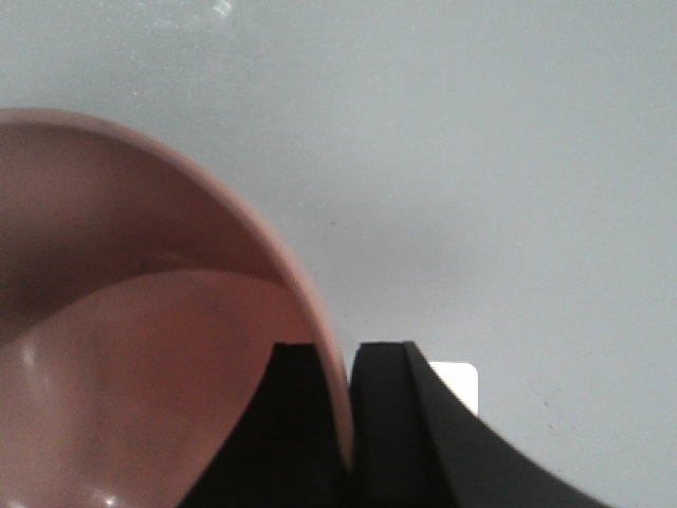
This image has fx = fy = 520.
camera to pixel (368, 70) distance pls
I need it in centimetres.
21.6

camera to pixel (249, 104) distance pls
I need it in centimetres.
21.4

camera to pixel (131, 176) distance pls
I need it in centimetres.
13.9

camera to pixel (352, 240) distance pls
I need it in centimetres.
21.4

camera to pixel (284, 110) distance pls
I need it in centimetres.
21.4

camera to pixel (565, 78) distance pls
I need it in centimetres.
21.8

